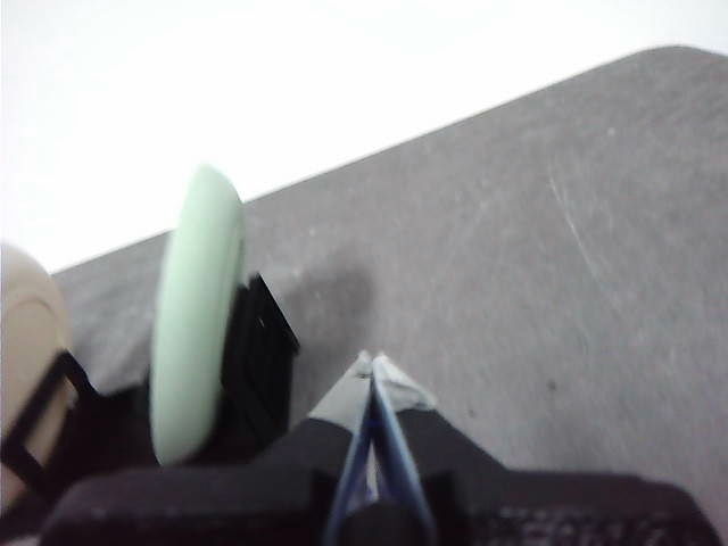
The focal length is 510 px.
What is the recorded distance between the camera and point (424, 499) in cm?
7.3

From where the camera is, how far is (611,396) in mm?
302

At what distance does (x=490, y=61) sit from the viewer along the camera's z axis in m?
0.726

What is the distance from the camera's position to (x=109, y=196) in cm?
77.4

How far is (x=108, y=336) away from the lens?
22.97 inches

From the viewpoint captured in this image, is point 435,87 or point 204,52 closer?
point 204,52

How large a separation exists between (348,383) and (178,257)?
18.7cm

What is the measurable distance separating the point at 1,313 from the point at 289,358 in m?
0.202

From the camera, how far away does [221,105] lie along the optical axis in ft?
2.369

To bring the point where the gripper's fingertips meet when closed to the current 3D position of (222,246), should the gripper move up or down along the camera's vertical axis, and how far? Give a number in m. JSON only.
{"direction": "up", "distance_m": 0.041}

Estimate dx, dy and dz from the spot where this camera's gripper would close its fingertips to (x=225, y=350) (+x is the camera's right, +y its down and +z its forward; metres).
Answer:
(-0.091, 0.023, 0.183)

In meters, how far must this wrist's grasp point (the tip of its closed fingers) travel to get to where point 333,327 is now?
0.319

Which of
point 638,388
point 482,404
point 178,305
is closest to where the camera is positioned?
point 178,305

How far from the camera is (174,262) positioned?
0.877 ft

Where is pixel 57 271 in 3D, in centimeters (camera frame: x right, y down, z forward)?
(-50.7, 0.0, 82.8)

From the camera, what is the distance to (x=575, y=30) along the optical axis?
71.5cm

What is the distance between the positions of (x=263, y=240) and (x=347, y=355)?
28.7 centimetres

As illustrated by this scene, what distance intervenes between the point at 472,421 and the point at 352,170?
19.71 inches

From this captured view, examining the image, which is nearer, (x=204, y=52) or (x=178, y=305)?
(x=178, y=305)

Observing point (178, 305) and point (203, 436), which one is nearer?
point (178, 305)

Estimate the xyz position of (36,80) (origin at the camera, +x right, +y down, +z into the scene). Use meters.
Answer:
(-0.446, -0.254, 0.680)

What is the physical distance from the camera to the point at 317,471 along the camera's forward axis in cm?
6.5

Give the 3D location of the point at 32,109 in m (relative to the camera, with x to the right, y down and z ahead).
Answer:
(-0.464, -0.220, 0.699)

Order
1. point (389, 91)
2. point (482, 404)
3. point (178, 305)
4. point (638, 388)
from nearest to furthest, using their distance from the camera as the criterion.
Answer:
point (178, 305), point (638, 388), point (482, 404), point (389, 91)

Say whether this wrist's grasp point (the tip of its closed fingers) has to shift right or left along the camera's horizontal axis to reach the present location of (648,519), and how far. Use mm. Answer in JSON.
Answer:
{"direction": "right", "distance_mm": 29}

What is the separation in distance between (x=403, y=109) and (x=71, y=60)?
0.448m

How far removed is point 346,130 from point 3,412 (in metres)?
0.553
